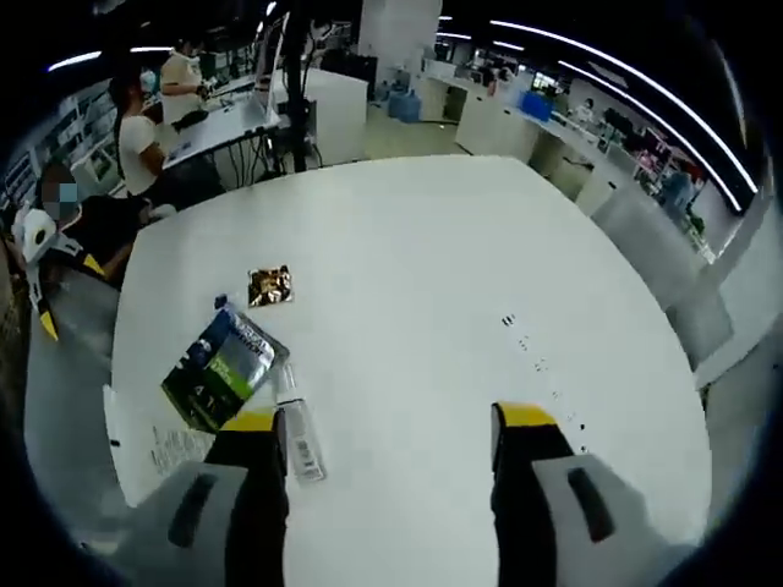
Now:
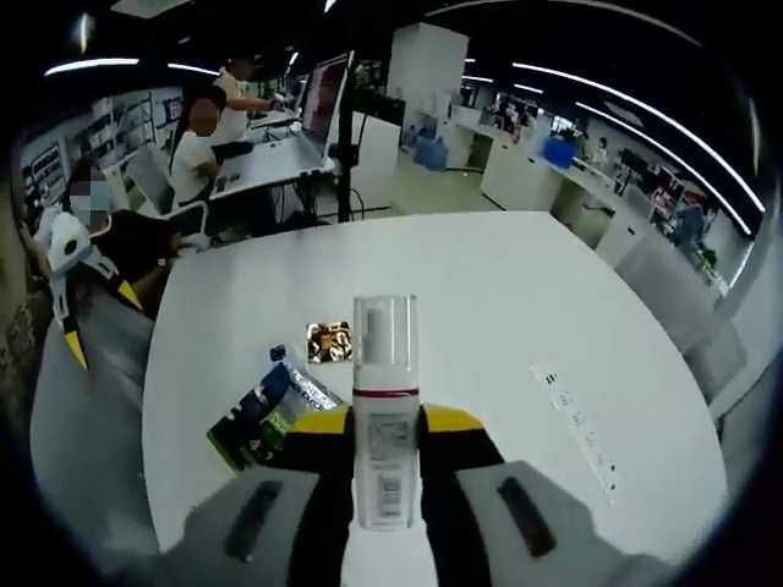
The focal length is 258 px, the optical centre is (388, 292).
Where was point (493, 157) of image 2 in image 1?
[467, 108]
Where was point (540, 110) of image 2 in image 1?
[521, 67]
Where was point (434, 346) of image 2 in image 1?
[373, 283]
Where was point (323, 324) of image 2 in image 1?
[264, 269]
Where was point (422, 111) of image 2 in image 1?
[395, 67]
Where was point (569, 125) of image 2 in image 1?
[551, 82]
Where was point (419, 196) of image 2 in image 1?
[391, 149]
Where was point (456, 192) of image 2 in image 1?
[431, 144]
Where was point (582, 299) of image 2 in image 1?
[548, 240]
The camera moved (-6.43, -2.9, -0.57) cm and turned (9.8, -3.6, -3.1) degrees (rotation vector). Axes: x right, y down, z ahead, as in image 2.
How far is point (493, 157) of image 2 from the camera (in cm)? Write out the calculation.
Match in image 1: (467, 108)
Lens distortion: too large to triangulate
Depth ≈ 236.7 cm
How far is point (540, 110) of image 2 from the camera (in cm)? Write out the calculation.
Match in image 1: (521, 67)
Lens distortion: too large to triangulate
Depth ≈ 336.8 cm
